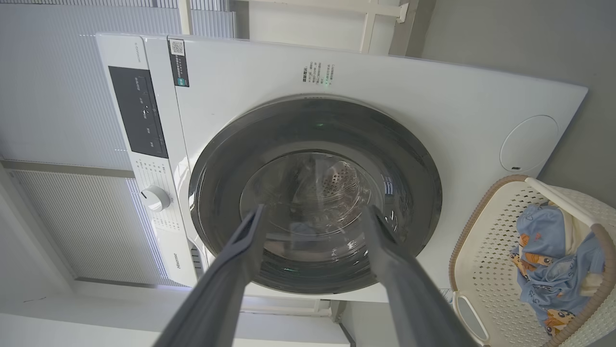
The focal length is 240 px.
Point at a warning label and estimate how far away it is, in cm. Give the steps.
Pixel: (317, 75)
Edge pixels: (303, 70), (333, 75)
Span in the image = √((333 − 303)² + (75 − 70)²) = 30 px
Actual span ≈ 4.3 cm
Distance = focal length × actual span ÷ span in the image = 240 × 4.3 ÷ 30 = 34.4 cm
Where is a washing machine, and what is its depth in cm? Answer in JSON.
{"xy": [315, 131], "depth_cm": 32.8}
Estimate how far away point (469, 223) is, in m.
0.428
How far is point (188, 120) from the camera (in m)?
0.372
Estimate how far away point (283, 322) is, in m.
1.490
